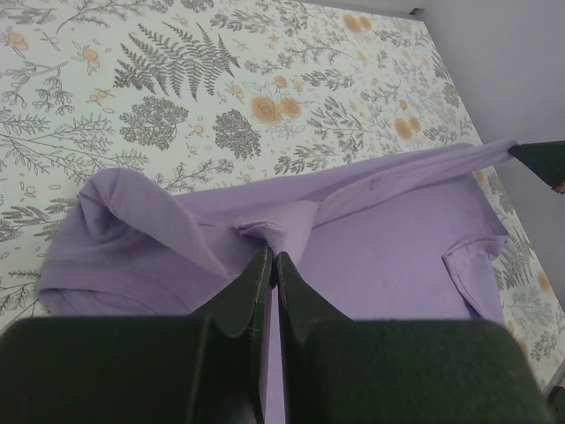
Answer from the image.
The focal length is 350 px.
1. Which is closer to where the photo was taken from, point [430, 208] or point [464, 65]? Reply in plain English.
Checking point [430, 208] against point [464, 65], the one with less depth is point [430, 208].
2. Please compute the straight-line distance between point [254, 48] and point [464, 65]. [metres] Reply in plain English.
The straight-line distance between point [254, 48] and point [464, 65] is 0.517 m.
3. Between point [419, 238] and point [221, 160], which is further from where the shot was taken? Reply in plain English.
Of point [221, 160] and point [419, 238], the one farther from the camera is point [419, 238].
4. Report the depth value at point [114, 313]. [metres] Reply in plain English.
The camera is separated from point [114, 313] by 0.269 m.
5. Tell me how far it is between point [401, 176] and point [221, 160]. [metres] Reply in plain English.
Going straight from point [401, 176] to point [221, 160] covers 0.259 m.
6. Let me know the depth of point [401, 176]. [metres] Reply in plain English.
Along the camera's viewing axis, point [401, 176] is 0.482 m out.
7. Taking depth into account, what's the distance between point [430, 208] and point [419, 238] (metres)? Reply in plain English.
Going straight from point [430, 208] to point [419, 238] covers 0.063 m.
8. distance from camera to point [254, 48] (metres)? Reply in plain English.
From the lens, point [254, 48] is about 0.448 m away.
